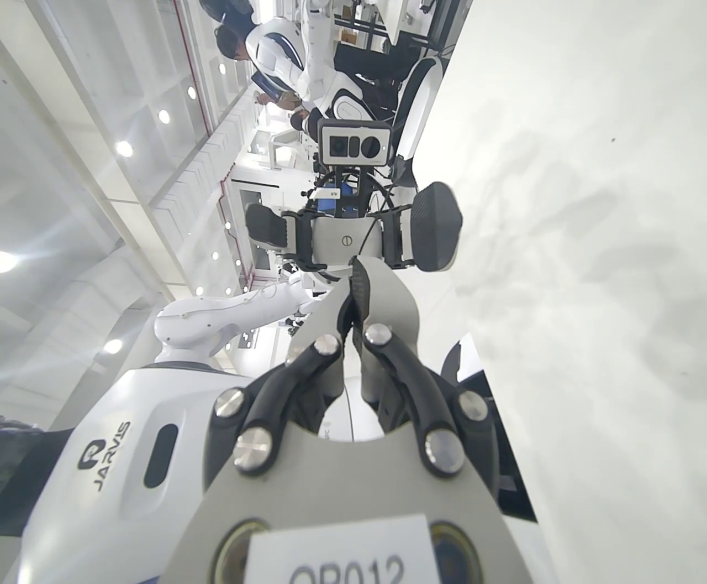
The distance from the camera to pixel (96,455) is 0.3 m.
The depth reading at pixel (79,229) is 2.8 m.
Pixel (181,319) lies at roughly 0.5 m from the camera.
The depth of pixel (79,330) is 2.8 m.
